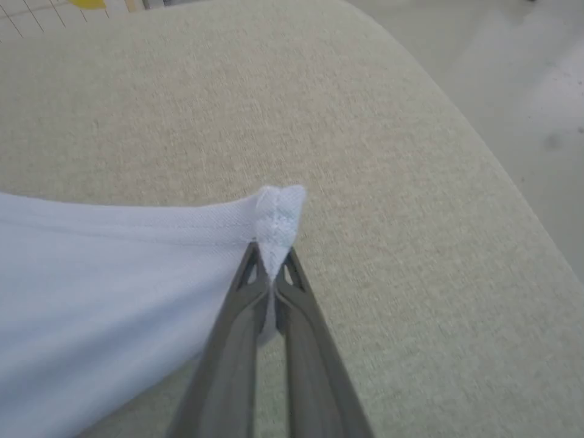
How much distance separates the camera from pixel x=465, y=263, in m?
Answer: 0.18 m
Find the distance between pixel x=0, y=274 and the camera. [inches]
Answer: 6 in
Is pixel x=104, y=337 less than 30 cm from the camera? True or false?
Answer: true
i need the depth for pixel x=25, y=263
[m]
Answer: 0.15 m
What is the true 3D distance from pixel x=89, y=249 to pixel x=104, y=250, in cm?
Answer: 1 cm
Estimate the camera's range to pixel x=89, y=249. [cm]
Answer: 15 cm
